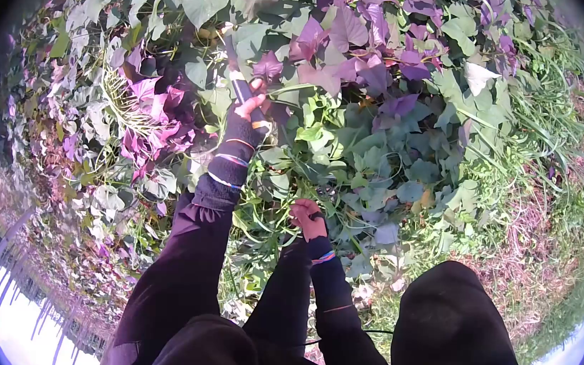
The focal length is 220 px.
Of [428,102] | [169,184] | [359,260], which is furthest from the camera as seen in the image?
[359,260]

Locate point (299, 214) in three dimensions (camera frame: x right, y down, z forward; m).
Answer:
(0.016, 0.067, 0.464)

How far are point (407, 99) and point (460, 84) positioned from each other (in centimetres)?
23.6

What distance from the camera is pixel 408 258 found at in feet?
2.752

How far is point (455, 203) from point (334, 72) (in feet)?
2.136

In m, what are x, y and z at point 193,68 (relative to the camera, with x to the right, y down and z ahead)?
(-0.251, -0.294, 0.466)

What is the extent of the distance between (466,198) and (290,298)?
0.711 m

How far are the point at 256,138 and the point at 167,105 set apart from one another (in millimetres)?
264

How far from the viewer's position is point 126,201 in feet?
2.089

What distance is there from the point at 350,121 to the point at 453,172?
1.478ft

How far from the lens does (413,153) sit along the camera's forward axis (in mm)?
633

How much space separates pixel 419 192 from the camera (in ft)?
1.973

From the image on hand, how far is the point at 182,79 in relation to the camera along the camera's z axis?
1.717ft

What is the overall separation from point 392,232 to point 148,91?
2.834ft

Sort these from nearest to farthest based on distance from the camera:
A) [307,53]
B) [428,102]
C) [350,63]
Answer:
[307,53] < [350,63] < [428,102]

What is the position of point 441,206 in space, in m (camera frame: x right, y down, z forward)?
(0.522, 0.079, 0.636)

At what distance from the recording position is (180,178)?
2.052 ft

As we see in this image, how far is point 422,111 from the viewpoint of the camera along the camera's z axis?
0.496 meters

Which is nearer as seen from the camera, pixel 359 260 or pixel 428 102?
pixel 428 102

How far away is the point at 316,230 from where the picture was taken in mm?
426

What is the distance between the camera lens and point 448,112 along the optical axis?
18.19 inches

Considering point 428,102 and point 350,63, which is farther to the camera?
point 428,102

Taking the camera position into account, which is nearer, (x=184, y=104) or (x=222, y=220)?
(x=222, y=220)
